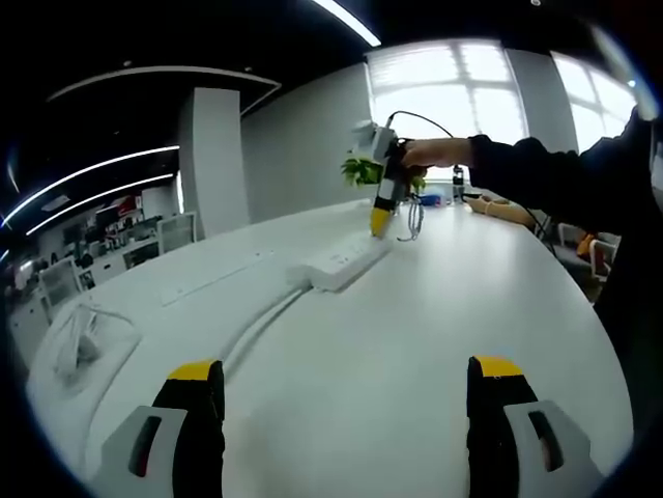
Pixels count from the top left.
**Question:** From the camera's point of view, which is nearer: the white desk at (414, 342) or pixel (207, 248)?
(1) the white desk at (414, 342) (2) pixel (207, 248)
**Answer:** 1

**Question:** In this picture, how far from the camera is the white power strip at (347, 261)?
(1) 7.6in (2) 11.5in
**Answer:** 2

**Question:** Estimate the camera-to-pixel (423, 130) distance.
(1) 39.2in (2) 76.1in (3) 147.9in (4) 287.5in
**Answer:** 2

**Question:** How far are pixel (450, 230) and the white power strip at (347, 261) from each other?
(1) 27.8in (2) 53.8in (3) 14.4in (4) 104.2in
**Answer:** 3

